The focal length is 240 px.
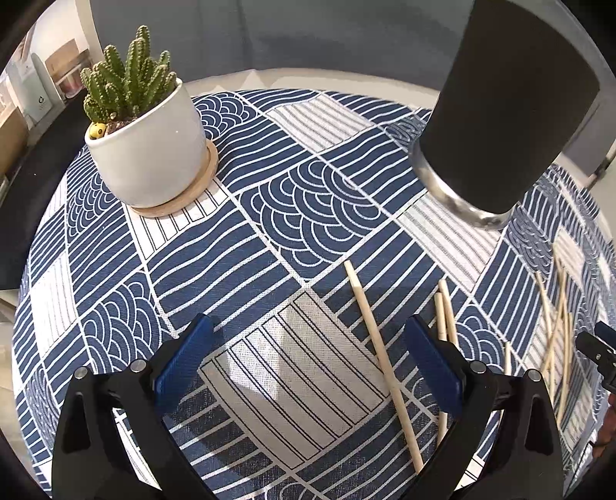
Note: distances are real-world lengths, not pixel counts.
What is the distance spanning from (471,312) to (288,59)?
336 millimetres

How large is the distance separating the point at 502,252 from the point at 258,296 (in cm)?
18.5

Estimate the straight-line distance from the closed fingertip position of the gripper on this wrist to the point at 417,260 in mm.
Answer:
75

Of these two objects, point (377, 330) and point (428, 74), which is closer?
point (377, 330)

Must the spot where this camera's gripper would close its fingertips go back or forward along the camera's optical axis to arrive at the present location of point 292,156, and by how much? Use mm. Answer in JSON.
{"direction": "forward", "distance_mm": 39}

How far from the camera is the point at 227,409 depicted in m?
0.094

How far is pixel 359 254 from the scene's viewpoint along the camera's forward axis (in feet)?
0.446

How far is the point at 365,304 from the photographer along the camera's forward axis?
121mm

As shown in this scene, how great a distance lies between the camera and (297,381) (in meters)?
0.103

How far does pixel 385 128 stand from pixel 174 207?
193 millimetres

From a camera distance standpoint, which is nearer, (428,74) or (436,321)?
(436,321)

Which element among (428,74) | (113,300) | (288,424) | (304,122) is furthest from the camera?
(428,74)

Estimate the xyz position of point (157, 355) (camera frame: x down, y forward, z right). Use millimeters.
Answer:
(40, 72, -57)

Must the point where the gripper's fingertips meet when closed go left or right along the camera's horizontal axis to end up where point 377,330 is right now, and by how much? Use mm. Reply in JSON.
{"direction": "right", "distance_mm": 37}

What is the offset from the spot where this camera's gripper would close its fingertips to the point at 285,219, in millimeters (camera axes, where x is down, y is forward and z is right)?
(-54, 14, -12)

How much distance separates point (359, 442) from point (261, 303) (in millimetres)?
92

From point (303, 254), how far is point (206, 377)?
8.6cm

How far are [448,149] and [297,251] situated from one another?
0.130 meters

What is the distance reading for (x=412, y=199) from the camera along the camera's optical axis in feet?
0.517

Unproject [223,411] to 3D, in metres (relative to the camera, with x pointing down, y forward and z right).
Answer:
(0.080, 0.093, -0.041)

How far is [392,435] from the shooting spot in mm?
90

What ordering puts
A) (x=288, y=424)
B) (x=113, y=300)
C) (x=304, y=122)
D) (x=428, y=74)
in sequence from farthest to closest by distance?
(x=428, y=74) > (x=304, y=122) > (x=113, y=300) > (x=288, y=424)

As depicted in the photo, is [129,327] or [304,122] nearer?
[129,327]

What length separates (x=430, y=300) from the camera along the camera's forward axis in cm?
12.5

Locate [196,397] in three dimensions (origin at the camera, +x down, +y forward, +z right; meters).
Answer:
(0.076, 0.095, -0.056)

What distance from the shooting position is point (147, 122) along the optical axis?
3.33 inches

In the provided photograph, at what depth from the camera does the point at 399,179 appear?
0.165 meters
